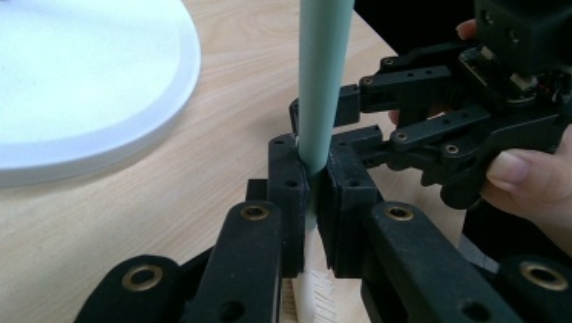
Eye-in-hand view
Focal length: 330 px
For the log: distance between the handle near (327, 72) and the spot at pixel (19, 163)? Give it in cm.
Approximately 12.1 centimetres.
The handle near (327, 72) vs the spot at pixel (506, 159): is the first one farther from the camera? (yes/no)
No.
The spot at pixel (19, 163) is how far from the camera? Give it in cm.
Somewhere near 12.2 centimetres.
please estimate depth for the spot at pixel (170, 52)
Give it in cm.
19.8 centimetres, roughly.
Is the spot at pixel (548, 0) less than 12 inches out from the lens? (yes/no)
Yes.
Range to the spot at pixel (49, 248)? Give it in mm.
122 millimetres, roughly.
